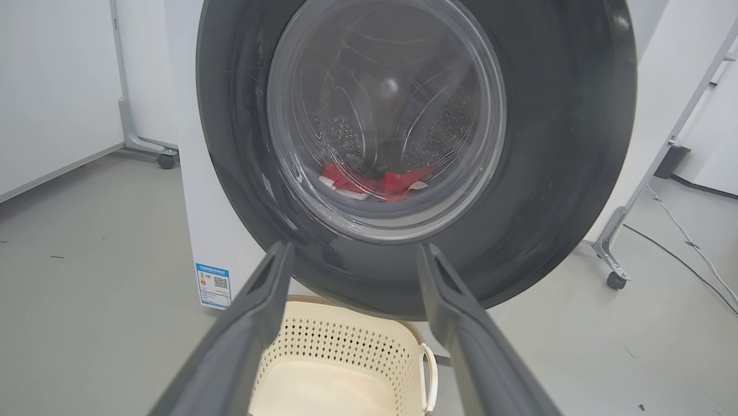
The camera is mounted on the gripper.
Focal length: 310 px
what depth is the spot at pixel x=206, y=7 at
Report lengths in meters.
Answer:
0.337 m
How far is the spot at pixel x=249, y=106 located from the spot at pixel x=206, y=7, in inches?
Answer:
4.4 in
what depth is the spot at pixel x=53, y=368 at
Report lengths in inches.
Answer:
17.4 in
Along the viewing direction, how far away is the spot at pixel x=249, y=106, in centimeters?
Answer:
39.7 cm
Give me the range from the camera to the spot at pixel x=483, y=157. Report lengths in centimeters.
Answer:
41.2 cm
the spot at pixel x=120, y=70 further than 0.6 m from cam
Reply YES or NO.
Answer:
YES
